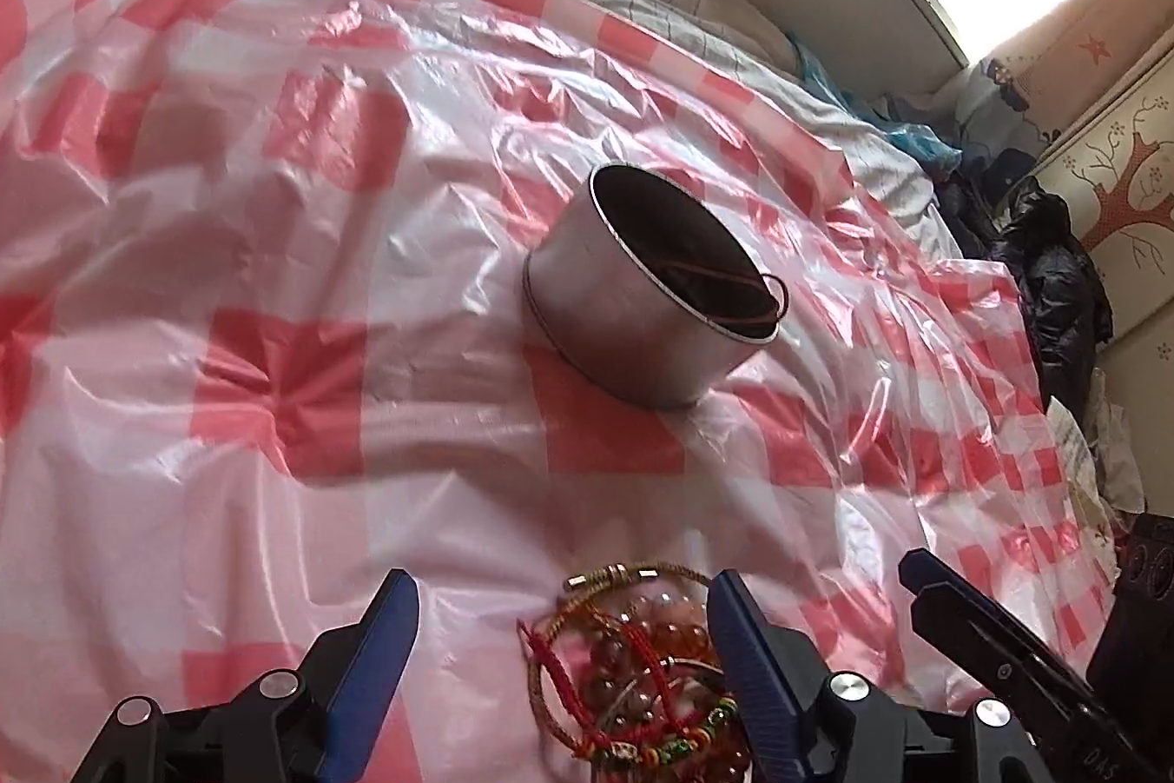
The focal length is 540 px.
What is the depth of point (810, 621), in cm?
19.8
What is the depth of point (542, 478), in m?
0.167
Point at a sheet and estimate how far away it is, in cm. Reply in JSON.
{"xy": [216, 486], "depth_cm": 11.4}
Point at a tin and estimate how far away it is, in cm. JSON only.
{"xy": [650, 295], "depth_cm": 16.8}
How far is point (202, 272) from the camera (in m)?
0.135
